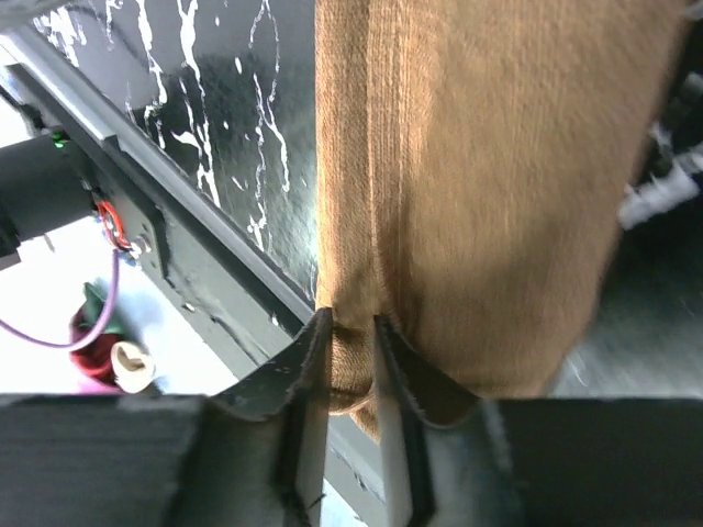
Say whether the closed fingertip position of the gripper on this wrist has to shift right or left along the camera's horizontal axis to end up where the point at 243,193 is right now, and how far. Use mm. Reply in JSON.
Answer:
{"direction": "left", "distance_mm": 48}

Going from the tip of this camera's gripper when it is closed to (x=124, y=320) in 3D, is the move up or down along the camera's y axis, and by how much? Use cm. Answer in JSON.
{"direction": "down", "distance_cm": 5.0}

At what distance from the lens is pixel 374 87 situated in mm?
111

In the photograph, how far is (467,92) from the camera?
9.4 centimetres

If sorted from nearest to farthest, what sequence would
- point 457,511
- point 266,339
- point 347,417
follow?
point 457,511, point 347,417, point 266,339

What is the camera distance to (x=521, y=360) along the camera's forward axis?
113 millimetres

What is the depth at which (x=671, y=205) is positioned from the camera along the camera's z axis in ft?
0.267

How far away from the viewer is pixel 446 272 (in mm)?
117

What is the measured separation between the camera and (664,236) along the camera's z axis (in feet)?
0.279

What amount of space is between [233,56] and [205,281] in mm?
160

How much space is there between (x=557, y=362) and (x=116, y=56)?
0.781 ft

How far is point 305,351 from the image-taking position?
0.344ft

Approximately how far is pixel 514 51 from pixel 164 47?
15.4cm

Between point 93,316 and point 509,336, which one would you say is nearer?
point 509,336

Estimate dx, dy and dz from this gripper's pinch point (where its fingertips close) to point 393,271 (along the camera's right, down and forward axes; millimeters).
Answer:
(13, -18, -20)

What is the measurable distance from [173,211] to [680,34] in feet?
0.829

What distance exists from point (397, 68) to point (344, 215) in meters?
0.043

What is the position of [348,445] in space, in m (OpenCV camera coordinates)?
(-0.004, 0.100, 0.243)

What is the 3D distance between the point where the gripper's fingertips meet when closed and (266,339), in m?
0.118

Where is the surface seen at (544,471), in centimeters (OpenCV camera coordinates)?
(1.3, 1.4, 3.0)

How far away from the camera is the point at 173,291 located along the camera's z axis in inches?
12.73

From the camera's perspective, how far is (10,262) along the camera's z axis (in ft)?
0.926

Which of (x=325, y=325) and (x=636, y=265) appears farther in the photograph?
(x=325, y=325)

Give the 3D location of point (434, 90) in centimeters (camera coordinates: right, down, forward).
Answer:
(1.9, -4.2, 10.1)

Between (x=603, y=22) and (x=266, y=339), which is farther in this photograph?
(x=266, y=339)

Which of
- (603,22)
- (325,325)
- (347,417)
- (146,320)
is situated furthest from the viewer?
(146,320)

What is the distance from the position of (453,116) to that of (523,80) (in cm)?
1.9
